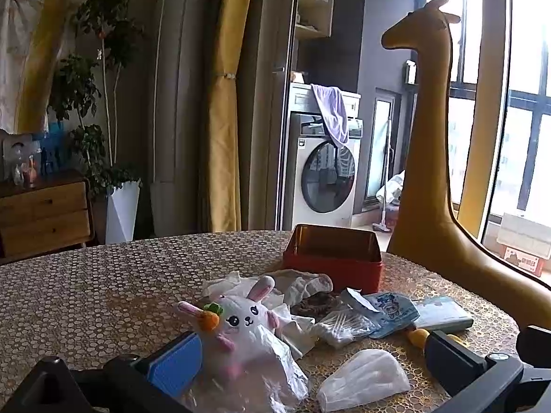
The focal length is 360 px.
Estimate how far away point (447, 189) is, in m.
1.013
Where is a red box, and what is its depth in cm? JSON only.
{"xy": [321, 245], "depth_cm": 79.8}
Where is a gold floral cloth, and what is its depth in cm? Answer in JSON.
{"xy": [86, 307], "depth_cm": 50.0}
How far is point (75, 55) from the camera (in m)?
1.316
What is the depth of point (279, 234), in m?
0.892
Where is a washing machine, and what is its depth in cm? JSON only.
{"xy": [321, 170], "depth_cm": 215.4}
